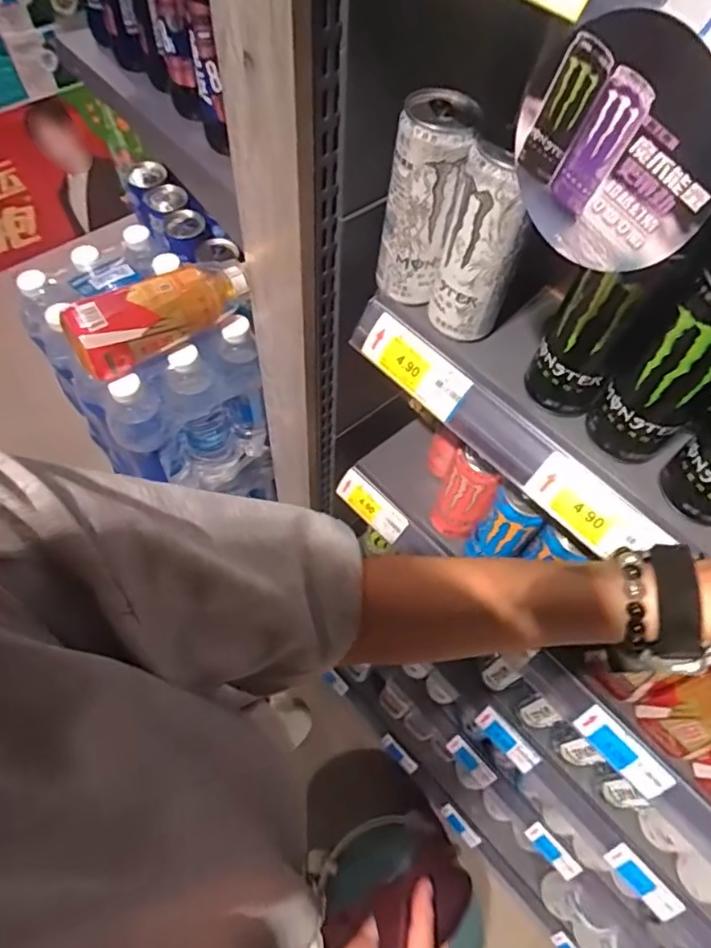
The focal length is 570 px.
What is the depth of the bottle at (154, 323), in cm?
60.7
